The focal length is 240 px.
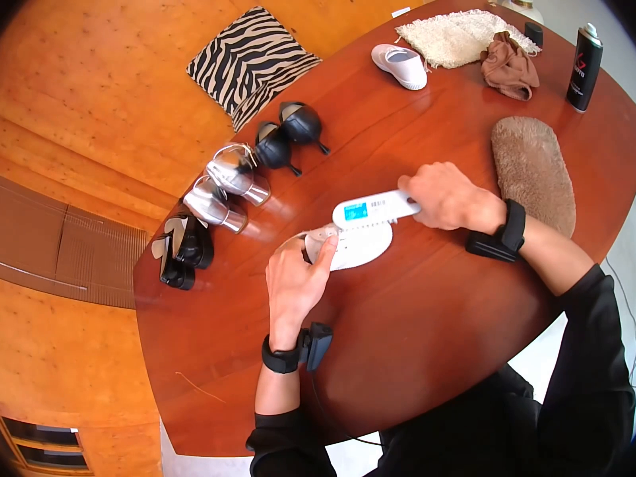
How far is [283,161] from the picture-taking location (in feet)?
1.266

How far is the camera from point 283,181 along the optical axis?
47.0cm

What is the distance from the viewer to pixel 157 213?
1650mm

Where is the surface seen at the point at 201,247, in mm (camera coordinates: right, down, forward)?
(-257, 20, 493)

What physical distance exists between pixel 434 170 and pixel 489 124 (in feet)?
0.665

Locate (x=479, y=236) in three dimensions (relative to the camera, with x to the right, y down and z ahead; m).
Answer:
(0.186, -0.003, 0.236)

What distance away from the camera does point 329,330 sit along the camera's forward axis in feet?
0.968

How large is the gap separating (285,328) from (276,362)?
1.77 inches

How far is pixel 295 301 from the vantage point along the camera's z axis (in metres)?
0.257

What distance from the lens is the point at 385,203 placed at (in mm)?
299

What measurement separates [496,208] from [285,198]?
36.6 centimetres

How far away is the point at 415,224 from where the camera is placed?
0.325m

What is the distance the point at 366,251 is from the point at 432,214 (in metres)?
0.115

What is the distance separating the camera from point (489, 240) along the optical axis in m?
0.231

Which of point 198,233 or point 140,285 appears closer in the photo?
point 198,233

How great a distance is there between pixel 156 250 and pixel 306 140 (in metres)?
0.454

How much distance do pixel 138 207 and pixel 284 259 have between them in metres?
1.893

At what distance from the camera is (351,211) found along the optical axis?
1.022ft

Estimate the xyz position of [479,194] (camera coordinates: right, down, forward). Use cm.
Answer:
(17.0, -4.7, 21.3)
